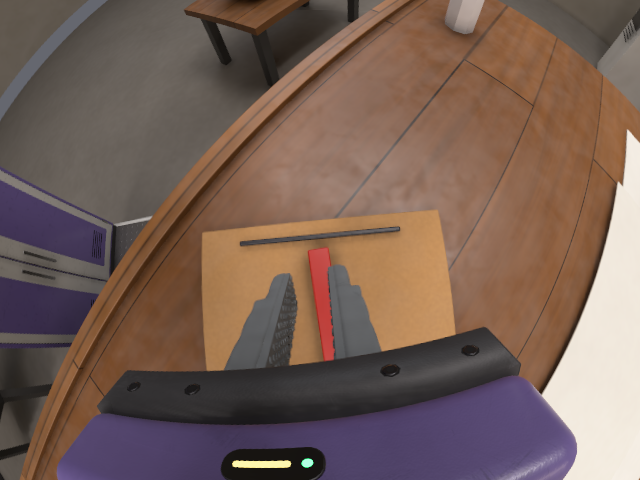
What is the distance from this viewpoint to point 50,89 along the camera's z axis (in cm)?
170.8

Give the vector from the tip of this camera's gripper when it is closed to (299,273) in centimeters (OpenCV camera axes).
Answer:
(-1.7, 0.6, 12.9)

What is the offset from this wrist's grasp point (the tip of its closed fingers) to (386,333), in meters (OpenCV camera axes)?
(0.074, 0.068, 0.107)

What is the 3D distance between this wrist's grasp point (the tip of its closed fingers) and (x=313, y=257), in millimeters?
114

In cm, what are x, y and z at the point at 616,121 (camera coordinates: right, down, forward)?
(60.6, -24.2, 34.2)

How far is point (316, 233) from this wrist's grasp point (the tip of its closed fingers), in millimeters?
143

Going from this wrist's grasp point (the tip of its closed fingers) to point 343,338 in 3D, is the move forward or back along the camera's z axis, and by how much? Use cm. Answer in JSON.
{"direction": "back", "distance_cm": 8.5}

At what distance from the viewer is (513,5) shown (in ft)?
4.979

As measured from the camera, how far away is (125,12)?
1872mm

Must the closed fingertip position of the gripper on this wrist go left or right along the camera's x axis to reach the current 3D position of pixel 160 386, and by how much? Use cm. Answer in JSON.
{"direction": "left", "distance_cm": 3.9}

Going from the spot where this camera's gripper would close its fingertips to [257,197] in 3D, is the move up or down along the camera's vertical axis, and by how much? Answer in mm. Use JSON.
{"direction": "up", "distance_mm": 81}

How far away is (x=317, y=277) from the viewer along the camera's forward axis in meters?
0.292

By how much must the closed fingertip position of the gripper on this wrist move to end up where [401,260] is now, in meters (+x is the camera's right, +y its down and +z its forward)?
(0.093, -0.008, 0.124)

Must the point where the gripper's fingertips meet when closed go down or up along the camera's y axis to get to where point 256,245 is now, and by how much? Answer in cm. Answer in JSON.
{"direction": "up", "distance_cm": 2.3}

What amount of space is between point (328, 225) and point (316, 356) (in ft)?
0.466

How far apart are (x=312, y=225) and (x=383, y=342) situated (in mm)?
148

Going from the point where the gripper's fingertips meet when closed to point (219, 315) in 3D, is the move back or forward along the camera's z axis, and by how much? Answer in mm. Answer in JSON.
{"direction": "forward", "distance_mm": 124}

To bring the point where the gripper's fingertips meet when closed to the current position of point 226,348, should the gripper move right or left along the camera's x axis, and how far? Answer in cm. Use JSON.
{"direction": "left", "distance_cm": 9.8}

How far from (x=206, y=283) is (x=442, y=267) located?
26.6 cm

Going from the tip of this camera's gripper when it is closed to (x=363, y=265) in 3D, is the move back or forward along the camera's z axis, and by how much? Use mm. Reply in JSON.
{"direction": "forward", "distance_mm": 126}
